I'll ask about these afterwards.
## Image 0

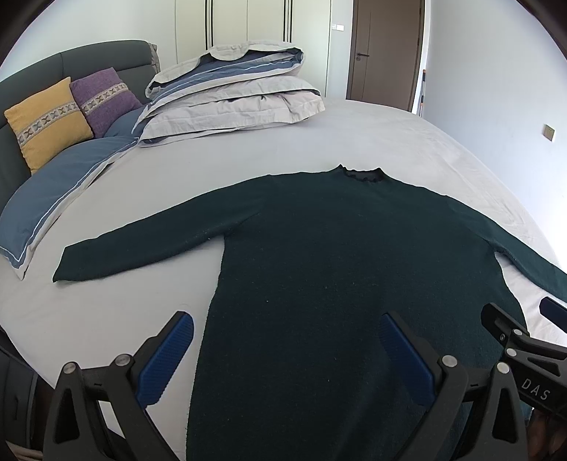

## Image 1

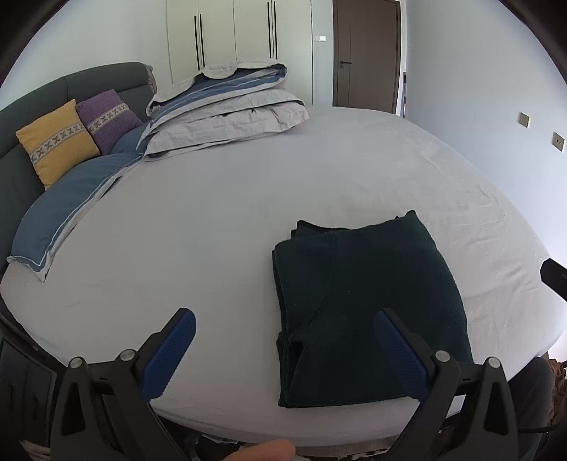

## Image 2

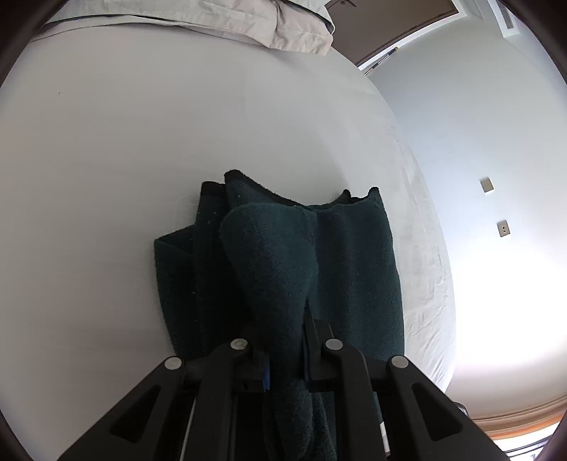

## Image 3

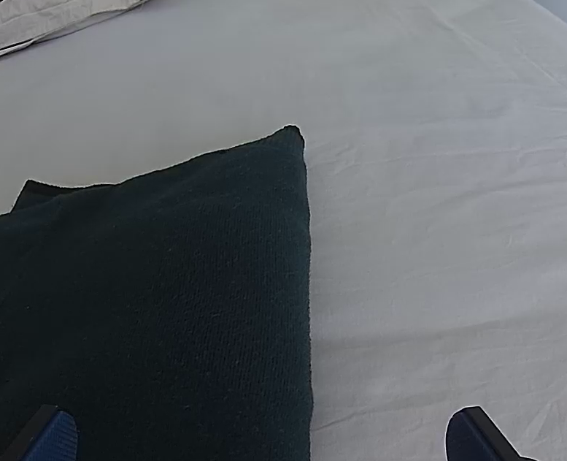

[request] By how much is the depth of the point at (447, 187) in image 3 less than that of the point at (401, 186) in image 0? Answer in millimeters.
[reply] 66 mm
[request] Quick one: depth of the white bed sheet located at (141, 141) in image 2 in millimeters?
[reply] 151 mm
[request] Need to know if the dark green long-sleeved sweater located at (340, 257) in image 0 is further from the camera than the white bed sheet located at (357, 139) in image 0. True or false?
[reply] False
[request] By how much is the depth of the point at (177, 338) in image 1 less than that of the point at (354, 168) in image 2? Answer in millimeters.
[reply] 288 mm
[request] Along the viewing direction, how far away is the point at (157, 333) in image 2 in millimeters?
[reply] 127 mm
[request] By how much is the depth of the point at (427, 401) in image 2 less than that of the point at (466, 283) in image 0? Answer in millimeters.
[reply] 205 mm
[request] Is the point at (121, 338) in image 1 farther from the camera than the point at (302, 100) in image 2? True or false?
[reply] False
